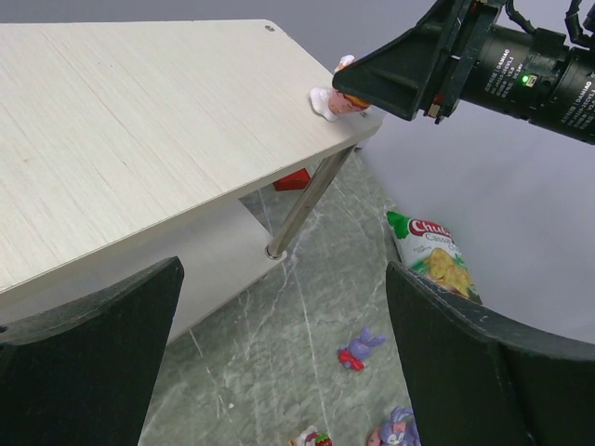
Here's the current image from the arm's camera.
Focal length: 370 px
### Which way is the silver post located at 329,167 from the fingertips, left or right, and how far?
right: 4.3 centimeters

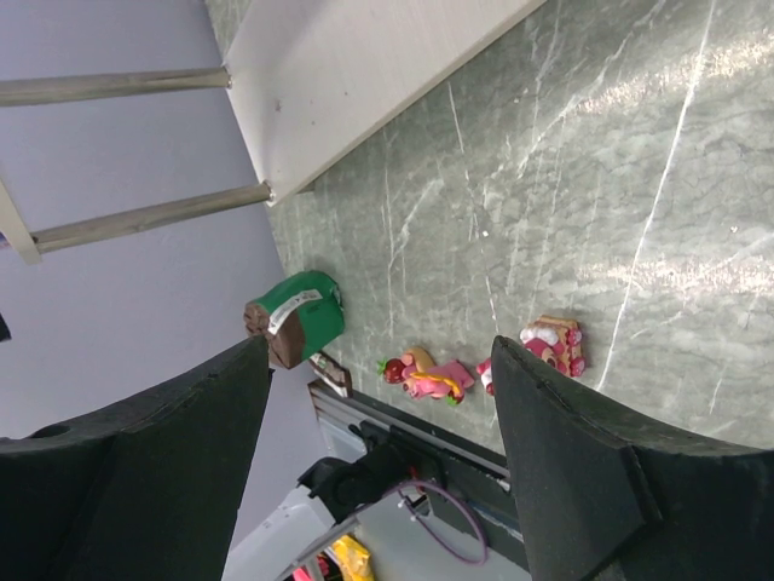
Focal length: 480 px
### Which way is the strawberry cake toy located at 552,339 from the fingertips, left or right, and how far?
right: 13.0 centimeters

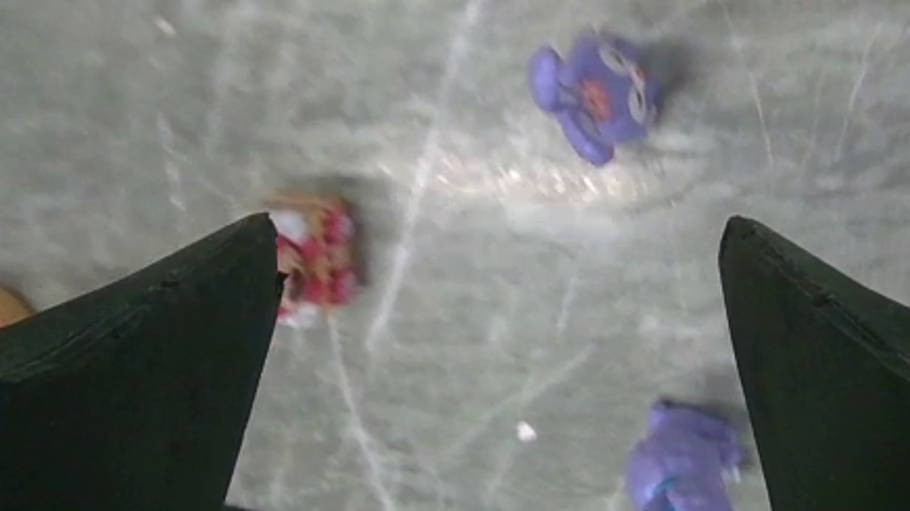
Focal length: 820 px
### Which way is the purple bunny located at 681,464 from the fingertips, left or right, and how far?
right: 5.9 centimeters

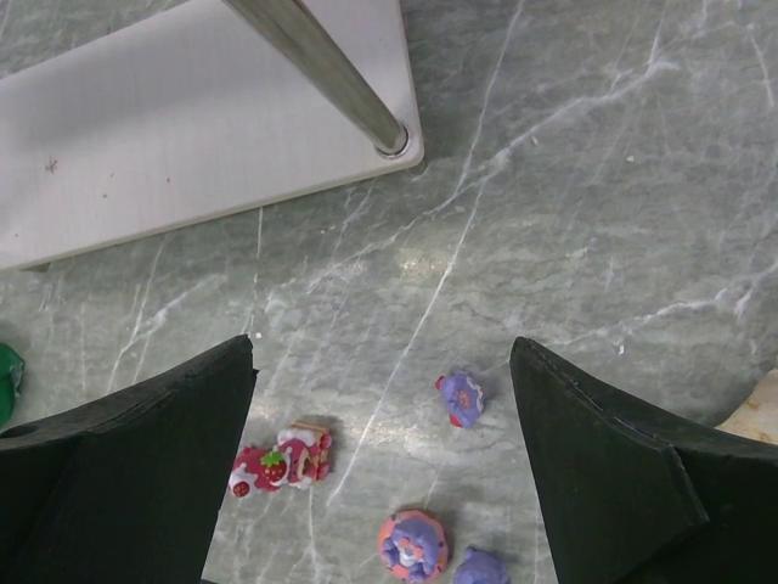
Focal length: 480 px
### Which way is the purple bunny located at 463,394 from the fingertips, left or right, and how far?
right: 5.4 centimeters

